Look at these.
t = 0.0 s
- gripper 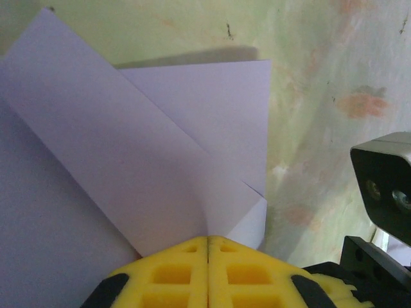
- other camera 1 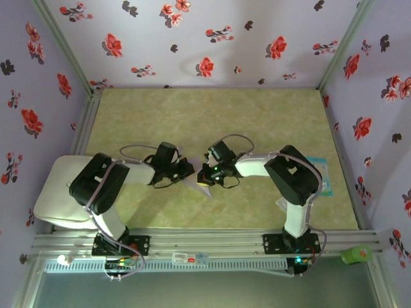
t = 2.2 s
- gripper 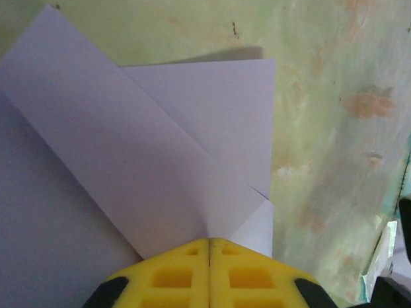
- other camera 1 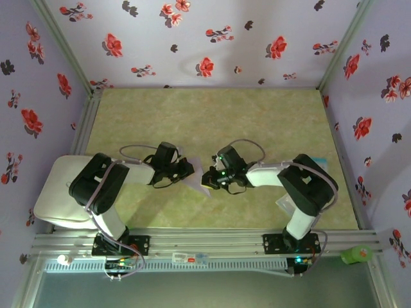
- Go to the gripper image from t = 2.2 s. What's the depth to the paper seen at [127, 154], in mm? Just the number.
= 66
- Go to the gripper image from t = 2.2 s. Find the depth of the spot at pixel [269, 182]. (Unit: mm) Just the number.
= 118
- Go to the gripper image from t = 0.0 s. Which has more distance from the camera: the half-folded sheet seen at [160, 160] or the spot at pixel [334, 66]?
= spot at pixel [334, 66]
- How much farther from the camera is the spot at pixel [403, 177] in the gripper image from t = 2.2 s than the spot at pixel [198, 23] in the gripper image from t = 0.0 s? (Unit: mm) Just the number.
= 361
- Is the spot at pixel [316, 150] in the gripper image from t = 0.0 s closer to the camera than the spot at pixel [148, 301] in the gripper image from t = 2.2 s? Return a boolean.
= False
